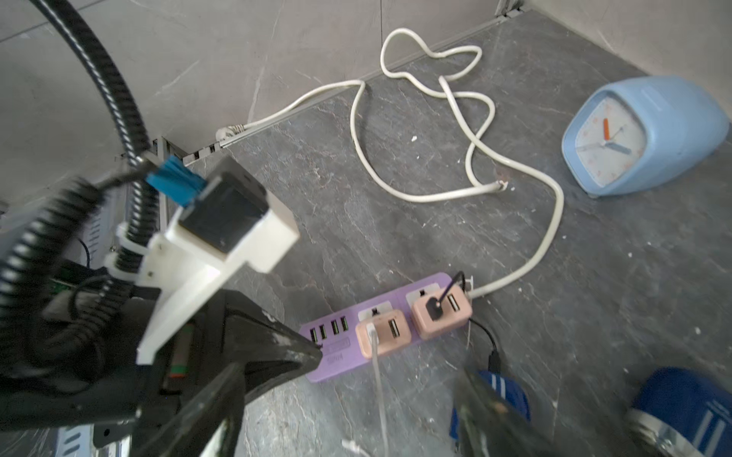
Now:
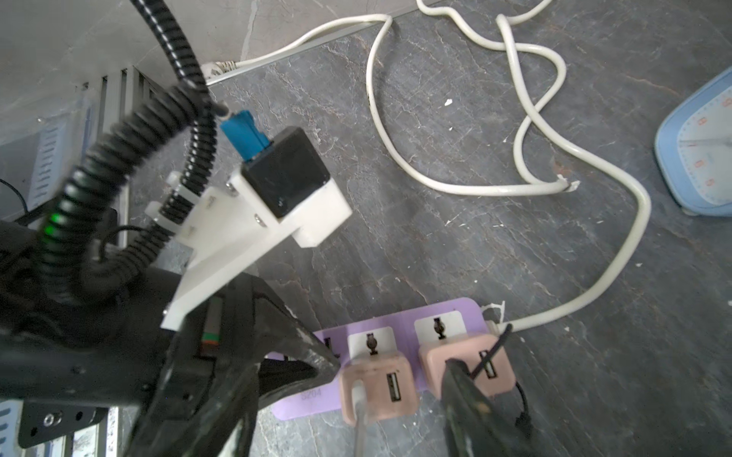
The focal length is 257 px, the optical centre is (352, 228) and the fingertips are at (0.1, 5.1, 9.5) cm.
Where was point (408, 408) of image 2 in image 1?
[405, 340]
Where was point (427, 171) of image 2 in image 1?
[404, 189]
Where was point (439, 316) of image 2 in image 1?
[423, 289]
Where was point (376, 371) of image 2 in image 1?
[381, 320]
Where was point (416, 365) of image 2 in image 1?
[410, 322]
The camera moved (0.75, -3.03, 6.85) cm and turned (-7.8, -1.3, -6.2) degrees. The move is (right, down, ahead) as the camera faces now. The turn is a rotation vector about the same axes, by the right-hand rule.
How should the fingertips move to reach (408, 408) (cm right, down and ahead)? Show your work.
In image 1: (405, 340)
Lens distortion: small
With the camera's turn undone = (405, 340) rotated by (7.8, 1.3, 6.2) degrees = (398, 306)
Disparity in y = 306 - 408 = -102 px
Pixels from centre = 306 - 228 = 78 px
Depth = (focal length * move down - pixels from centre * move ahead) / disparity = (257 * (-3.03) - 78 * 6.85) / (-102) = (-778.71 - 534.3) / (-102) = -1313.01 / (-102) = 12.9 cm
Right of the camera ~ 2.8 cm
Down from the camera ~ 8.5 cm
From the fingertips = (right, down, depth) - fingertips = (2.8, 8.5, 12.9) - (0.1, 5.1, 9.5) = (2.7, 3.4, 3.4) cm
Between the fingers? no
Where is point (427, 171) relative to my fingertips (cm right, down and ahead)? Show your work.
In image 1: (404, 189)
Lens distortion: small, but non-square pixels can throw off triangulation
Estimated depth ~ 25.4 cm
Right of the camera ~ 7.4 cm
Down from the camera ~ -5.3 cm
From the fingertips = (right, down, depth) - fingertips = (7.4, -5.3, 25.4) - (0.1, 5.1, 9.5) = (7.3, -10.4, 15.9) cm
Between the fingers? no
